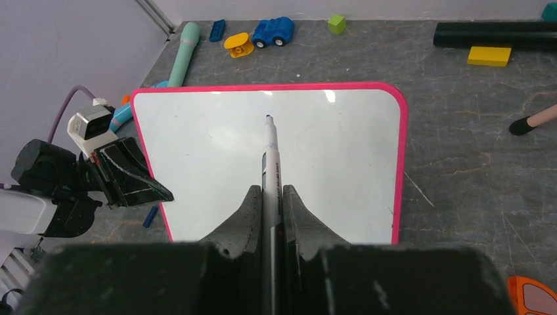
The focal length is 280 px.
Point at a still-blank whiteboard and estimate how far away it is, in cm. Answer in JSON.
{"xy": [339, 119], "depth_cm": 25.5}
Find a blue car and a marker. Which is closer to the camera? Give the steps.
Blue car: pixel (273, 32), depth ~ 60.8 cm
Marker: pixel (271, 222), depth ~ 11.2 cm
Comparison: 11.2 < 60.8
Closer: marker
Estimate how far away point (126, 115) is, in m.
0.711
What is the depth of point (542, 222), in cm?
32.9
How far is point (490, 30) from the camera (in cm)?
42.0
